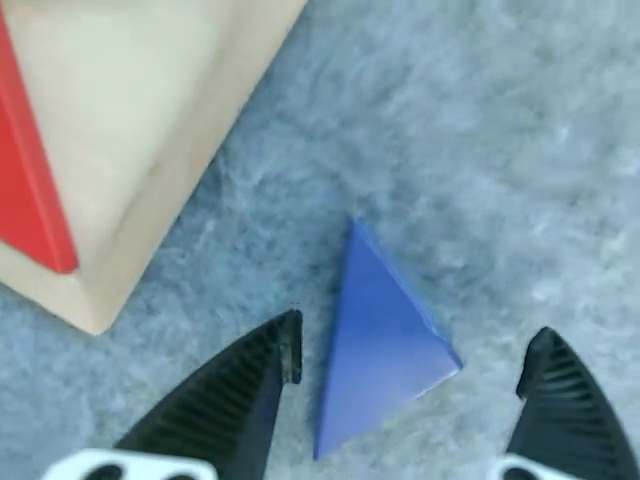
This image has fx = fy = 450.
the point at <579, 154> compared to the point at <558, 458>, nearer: the point at <558, 458>
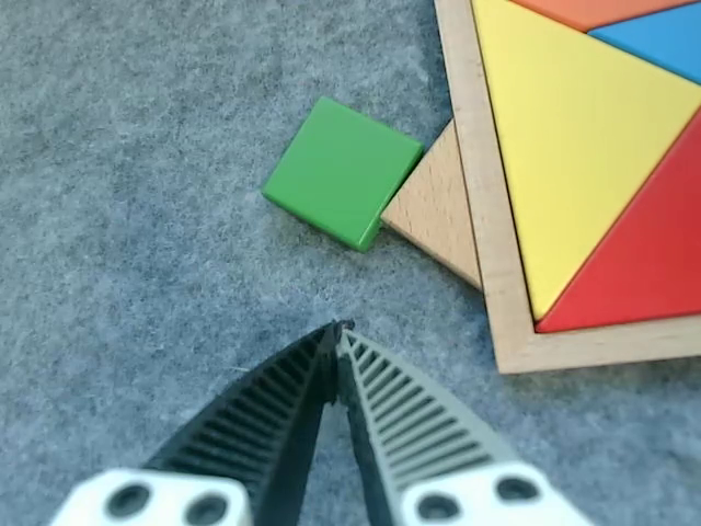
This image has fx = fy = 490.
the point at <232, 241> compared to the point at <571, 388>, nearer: the point at <571, 388>
